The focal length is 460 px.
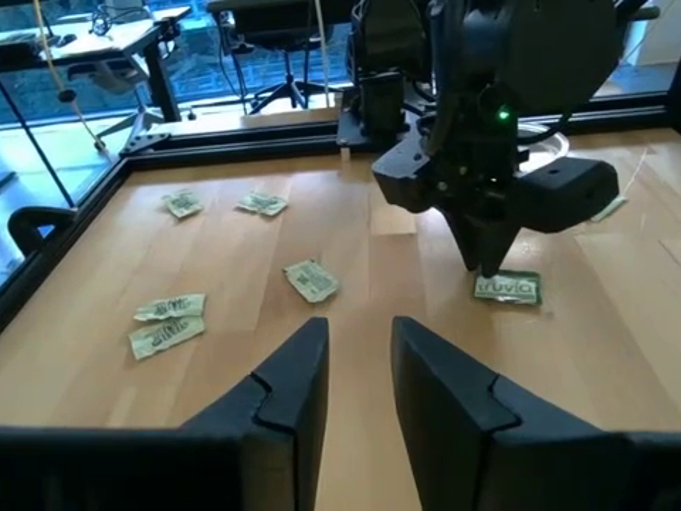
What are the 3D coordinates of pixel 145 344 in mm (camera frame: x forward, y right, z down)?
(375, -163, 74)

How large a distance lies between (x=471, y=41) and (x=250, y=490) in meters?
0.304

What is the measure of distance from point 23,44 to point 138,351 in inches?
68.60

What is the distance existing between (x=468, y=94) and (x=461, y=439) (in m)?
0.279

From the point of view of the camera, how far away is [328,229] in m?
0.485

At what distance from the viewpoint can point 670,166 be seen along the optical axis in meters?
0.518

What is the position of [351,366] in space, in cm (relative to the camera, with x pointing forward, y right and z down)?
(33.9, 0.7, 8.2)

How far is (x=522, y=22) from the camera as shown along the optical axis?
0.248 meters

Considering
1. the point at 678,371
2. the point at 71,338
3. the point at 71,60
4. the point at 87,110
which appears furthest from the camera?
the point at 87,110

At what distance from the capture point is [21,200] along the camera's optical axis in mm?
2408

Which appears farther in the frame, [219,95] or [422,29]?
[219,95]

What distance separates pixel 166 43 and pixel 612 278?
2.065 m

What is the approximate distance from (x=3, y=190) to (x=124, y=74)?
99.4 cm

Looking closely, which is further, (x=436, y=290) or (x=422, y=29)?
(x=422, y=29)

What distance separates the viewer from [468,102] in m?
0.312

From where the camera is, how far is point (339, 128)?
627 millimetres

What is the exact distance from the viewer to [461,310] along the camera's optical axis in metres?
0.375

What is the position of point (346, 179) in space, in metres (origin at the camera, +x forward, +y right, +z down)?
(0.569, 0.007, -0.093)

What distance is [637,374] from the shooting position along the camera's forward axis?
312 millimetres

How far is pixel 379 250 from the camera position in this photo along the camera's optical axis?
44.9 centimetres

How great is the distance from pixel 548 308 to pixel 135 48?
1713 mm

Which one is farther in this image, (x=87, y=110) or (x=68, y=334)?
(x=87, y=110)

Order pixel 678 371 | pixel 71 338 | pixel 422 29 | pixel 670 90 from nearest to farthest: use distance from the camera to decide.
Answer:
pixel 678 371 < pixel 71 338 < pixel 422 29 < pixel 670 90
